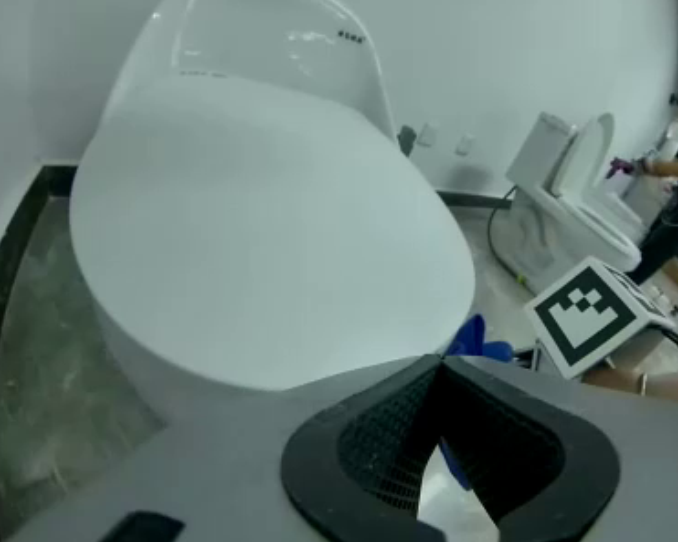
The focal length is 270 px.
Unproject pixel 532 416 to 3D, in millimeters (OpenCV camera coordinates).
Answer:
(47, 41, 58)

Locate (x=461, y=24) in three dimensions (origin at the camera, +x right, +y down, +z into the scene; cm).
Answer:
(35.8, -84.5, 64.7)

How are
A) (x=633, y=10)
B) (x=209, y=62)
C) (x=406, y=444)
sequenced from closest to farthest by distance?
(x=406, y=444)
(x=209, y=62)
(x=633, y=10)

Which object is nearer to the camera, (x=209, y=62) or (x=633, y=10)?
(x=209, y=62)

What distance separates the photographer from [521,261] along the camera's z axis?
3.521ft

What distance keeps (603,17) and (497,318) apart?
5.679ft

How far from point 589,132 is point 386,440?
1246mm

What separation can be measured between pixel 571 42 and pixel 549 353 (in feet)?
5.318

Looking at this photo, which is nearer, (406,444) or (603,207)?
(406,444)

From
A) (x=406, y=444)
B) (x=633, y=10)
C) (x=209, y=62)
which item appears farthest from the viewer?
(x=633, y=10)

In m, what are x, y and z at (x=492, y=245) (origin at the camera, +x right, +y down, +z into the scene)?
(0.735, -0.110, 1.192)

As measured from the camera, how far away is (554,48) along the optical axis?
75.1 centimetres

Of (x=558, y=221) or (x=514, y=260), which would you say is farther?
(x=514, y=260)

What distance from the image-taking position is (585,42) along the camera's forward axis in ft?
2.408

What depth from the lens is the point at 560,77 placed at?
34.85 inches

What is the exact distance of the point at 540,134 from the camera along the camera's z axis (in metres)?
0.821

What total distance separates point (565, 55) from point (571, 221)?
0.931 m

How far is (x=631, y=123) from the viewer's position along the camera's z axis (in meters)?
1.390

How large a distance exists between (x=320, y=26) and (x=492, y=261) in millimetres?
1145

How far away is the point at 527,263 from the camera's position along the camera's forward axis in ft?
3.438

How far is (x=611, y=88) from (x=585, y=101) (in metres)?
0.371

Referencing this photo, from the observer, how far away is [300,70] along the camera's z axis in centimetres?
39.8

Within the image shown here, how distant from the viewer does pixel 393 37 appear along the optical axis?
0.660 m
